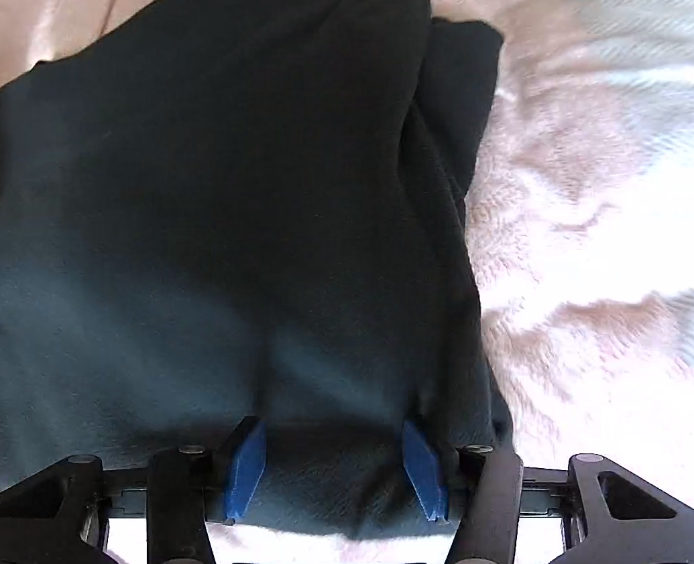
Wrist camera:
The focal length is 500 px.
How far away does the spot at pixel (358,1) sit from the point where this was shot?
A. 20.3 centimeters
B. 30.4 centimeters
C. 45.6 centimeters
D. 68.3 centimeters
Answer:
A.
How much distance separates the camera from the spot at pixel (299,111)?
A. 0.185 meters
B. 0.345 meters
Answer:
A.
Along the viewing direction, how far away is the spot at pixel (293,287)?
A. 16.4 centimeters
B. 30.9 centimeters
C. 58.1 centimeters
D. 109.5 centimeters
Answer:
A.
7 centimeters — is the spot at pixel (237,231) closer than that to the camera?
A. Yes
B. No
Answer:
B.
